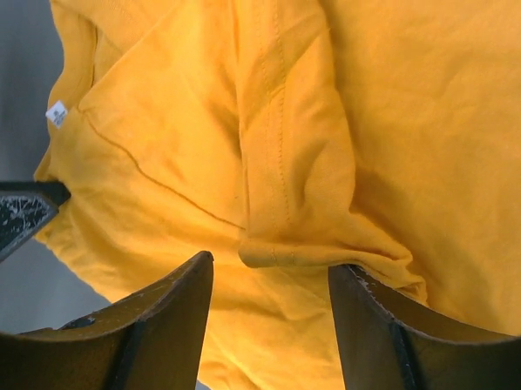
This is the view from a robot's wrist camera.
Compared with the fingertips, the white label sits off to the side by 12.5 cm to the left.
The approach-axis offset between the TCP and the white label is 9.1 cm.
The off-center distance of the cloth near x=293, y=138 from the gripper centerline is 0.9 cm to the right.
